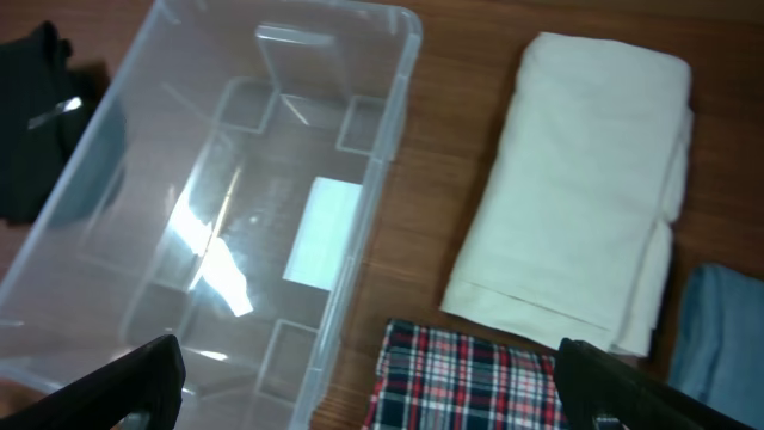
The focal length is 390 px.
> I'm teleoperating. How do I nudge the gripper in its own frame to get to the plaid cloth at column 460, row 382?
7.0 cm right, 20.1 cm down, 17.2 cm forward
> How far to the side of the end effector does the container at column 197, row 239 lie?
21.0 cm left
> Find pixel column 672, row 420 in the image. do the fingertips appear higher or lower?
Higher
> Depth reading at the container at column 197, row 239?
Around 44.2 cm
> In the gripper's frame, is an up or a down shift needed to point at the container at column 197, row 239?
Down
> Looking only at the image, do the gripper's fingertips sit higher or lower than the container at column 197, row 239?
Lower
